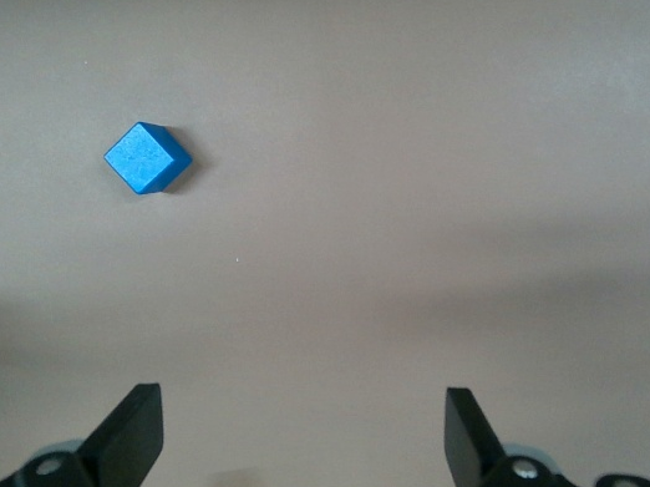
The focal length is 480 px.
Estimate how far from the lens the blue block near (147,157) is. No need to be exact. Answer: 44 cm
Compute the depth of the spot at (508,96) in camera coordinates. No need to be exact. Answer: 46 cm
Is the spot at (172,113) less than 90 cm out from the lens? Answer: Yes
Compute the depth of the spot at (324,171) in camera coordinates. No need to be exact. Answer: 48 cm
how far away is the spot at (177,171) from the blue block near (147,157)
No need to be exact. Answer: 4 cm
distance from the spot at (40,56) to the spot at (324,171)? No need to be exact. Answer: 31 cm
